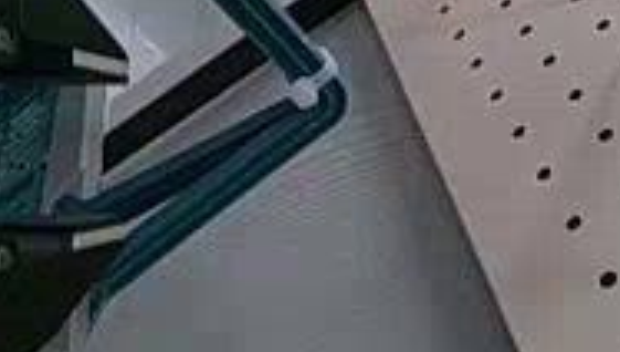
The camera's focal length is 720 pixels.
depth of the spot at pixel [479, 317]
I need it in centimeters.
29.6 cm
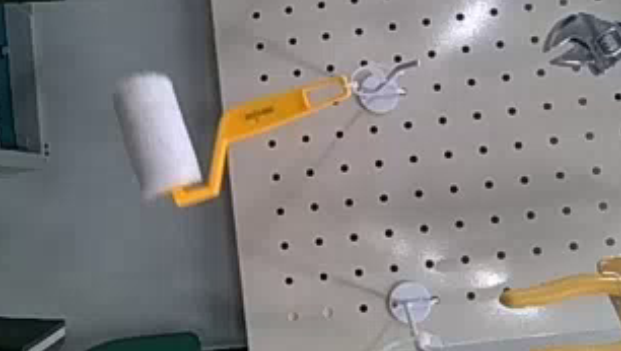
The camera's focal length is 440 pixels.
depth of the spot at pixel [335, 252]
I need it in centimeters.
36.8 cm
